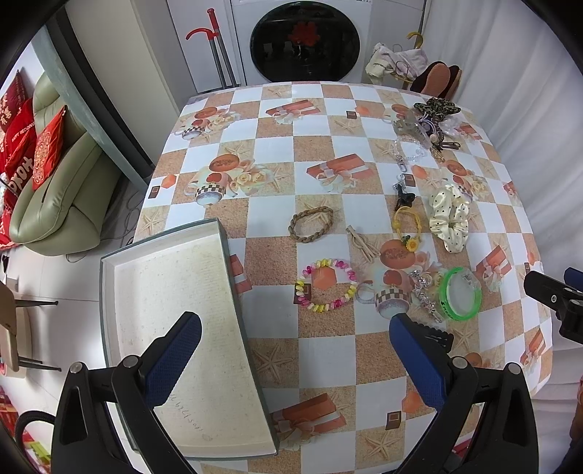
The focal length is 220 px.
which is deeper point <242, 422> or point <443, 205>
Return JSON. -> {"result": "point <443, 205>"}
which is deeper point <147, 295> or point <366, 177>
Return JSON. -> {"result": "point <366, 177>"}
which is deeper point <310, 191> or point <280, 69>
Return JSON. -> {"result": "point <280, 69>"}
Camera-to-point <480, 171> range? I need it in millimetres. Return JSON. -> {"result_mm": 334}
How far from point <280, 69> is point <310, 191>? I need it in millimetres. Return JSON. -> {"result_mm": 879}
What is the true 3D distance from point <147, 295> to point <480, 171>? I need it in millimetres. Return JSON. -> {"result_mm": 651}
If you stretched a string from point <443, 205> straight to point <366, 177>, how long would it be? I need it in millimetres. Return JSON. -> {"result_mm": 127}
